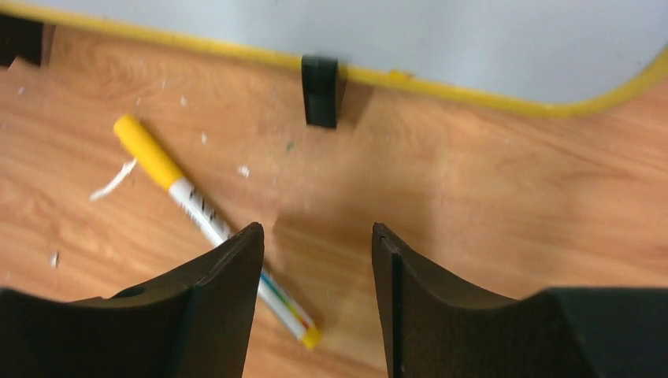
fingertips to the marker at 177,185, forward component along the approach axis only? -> 2.3 centimeters
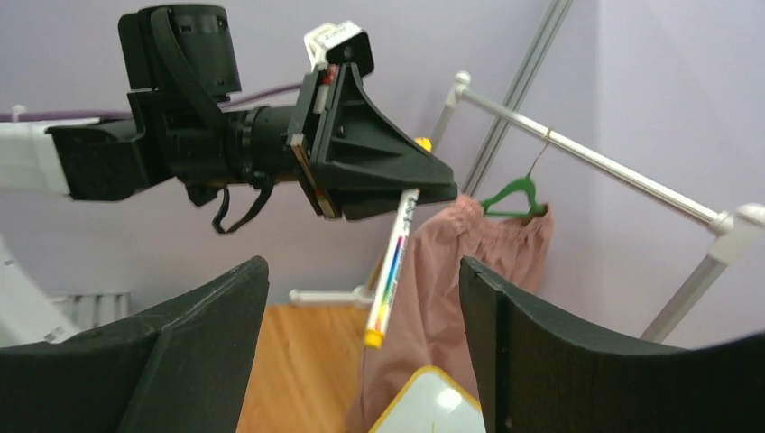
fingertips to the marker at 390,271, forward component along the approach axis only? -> 2.9 centimeters
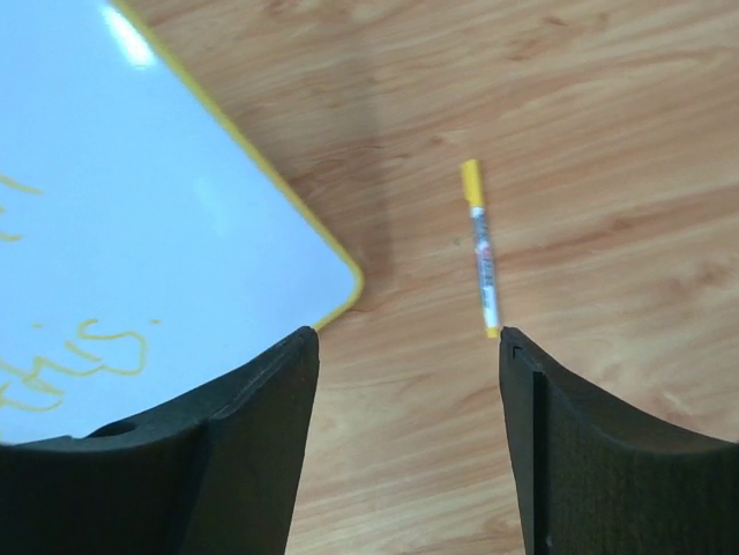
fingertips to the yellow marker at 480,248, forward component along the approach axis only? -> 18.0 centimeters
